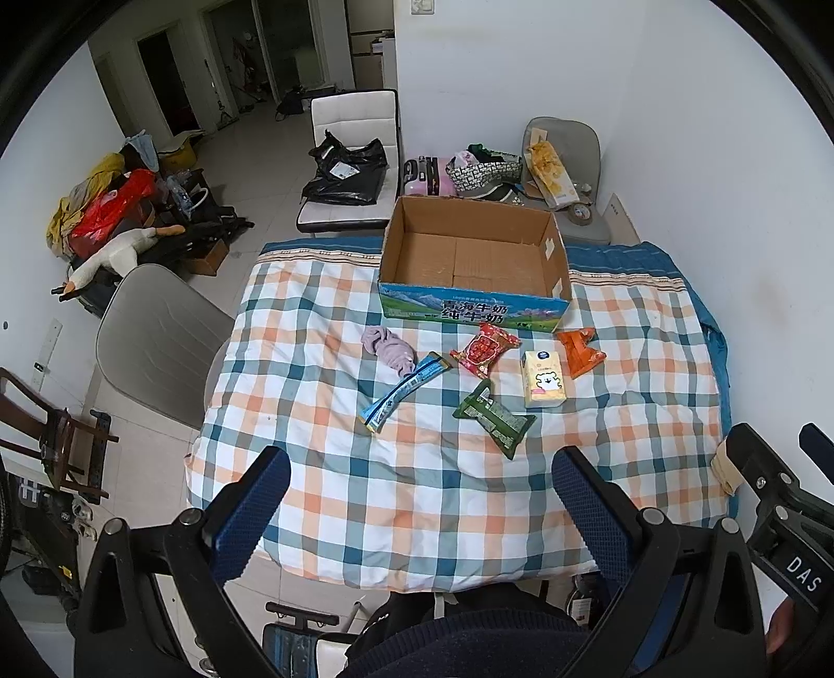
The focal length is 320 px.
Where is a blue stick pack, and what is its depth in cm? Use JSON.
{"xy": [404, 391], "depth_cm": 51.5}
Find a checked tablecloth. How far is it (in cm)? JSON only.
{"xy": [417, 496], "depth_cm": 45.0}
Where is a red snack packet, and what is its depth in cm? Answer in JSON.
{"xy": [485, 348], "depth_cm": 54.6}
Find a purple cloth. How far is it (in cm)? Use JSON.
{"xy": [389, 348], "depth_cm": 54.0}
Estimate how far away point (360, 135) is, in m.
1.18
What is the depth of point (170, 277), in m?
0.69
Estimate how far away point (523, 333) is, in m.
0.58
